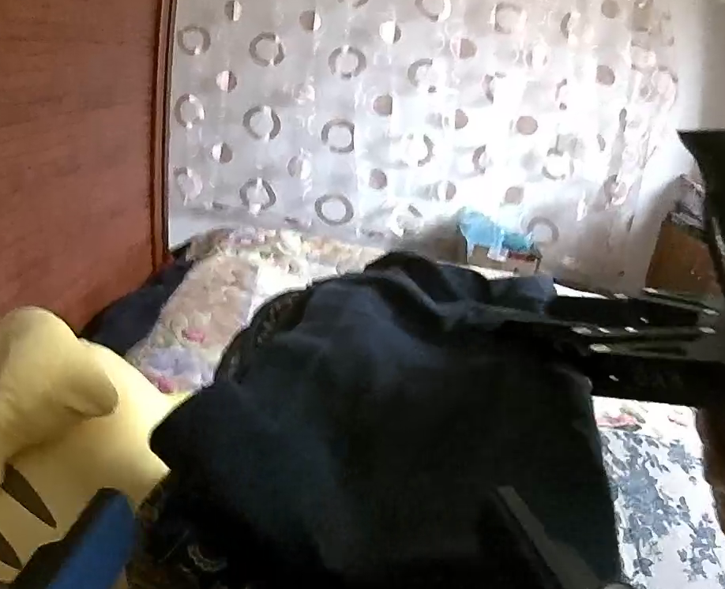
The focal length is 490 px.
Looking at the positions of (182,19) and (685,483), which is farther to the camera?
(182,19)

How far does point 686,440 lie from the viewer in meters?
0.33

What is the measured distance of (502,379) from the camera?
0.710 ft

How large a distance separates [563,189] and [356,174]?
870mm

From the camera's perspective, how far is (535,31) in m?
1.69

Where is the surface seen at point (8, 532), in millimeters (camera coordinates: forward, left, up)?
(252, 253, -163)

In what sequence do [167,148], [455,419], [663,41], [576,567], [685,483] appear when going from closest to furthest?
[576,567], [455,419], [685,483], [167,148], [663,41]

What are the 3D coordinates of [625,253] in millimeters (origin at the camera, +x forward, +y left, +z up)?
(2019, -1205, 226)

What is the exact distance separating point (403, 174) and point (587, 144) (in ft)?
2.64

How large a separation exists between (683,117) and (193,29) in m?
2.12

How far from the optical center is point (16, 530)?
0.26m

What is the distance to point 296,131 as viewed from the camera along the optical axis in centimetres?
187.3

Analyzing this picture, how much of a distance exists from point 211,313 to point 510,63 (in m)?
1.59

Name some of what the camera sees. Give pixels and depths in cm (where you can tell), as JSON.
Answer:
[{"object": "yellow plush toy", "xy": [16, 439], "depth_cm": 30.7}, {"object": "flowered bedspread", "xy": [681, 549], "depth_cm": 21.7}, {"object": "patterned curtain", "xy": [396, 76], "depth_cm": 178.3}, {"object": "dark navy garment", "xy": [381, 439]}]

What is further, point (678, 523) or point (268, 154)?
point (268, 154)

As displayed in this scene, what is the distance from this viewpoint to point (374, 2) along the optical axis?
1.67m

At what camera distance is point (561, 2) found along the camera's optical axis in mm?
1630

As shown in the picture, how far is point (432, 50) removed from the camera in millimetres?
1742
